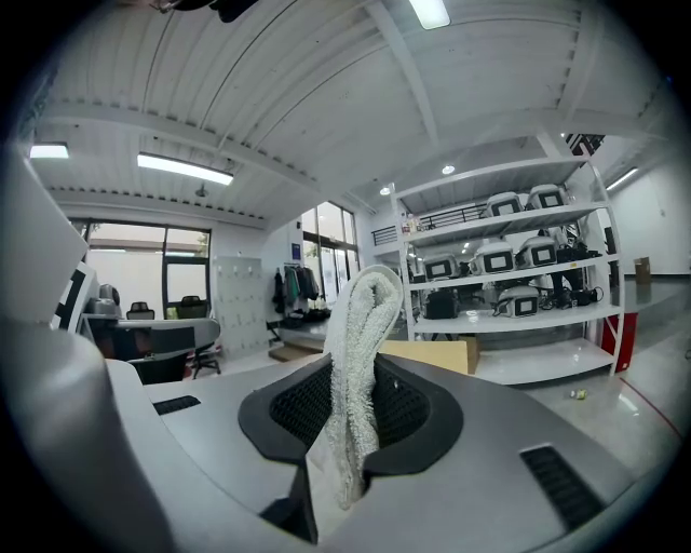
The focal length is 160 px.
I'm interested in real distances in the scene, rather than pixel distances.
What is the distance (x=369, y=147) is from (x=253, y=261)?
9.217 ft

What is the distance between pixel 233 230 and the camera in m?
3.031

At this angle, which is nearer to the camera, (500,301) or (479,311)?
(500,301)

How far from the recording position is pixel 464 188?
1225 mm

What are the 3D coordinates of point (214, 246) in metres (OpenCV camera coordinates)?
(-2.819, -0.562, 2.699)

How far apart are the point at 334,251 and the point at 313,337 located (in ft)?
12.765

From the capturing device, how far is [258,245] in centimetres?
346.0

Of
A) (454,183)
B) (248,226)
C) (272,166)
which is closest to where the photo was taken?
(454,183)

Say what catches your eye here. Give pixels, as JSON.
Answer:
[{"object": "cloth", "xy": [362, 345]}]

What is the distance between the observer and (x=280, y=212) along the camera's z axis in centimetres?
330.9

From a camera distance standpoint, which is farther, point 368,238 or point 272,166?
point 368,238

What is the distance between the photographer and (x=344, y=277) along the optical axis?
6.440 metres

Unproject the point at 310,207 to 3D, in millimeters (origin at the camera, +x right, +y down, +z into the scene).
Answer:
(-803, -1245, 2873)

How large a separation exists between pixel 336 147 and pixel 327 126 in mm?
354

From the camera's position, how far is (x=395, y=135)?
1.664 metres

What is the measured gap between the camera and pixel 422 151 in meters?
1.658

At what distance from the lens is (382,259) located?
801.7cm

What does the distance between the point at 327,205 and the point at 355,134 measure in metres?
4.762
